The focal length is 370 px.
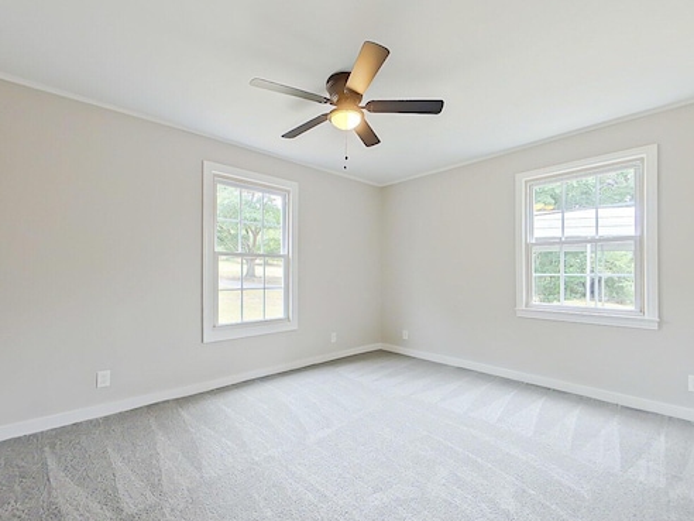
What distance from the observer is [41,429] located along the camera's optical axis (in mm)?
2595

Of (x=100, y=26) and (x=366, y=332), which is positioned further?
(x=366, y=332)

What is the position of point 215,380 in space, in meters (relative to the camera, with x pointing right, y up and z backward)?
(-1.33, -1.21, -3.62)

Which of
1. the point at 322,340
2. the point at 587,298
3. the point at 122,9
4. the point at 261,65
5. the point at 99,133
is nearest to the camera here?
the point at 122,9

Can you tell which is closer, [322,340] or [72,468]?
[72,468]

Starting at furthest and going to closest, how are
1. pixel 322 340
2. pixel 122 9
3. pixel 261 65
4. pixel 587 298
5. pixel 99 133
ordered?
pixel 322 340, pixel 587 298, pixel 99 133, pixel 261 65, pixel 122 9

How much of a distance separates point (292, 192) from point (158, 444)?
2.88 m

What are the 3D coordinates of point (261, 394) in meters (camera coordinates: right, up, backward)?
(-0.82, -1.29, -3.45)

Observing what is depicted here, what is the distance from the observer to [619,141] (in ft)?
11.0

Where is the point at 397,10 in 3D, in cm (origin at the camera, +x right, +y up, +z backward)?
(25, 128, -194)

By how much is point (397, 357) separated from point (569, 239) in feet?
8.14

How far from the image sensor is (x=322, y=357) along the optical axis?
15.3 ft

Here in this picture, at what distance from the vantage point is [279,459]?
2297 mm

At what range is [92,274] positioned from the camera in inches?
114

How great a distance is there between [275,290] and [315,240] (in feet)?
2.68

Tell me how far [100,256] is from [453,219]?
3.74 m

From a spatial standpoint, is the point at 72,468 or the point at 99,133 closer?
the point at 72,468

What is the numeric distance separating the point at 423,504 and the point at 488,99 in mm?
2796

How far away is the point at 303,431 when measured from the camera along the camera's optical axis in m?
2.71

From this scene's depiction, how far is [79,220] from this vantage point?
9.34 ft

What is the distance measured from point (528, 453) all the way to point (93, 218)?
3.65 metres

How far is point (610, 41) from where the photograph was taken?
2220mm

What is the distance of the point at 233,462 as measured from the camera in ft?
7.37
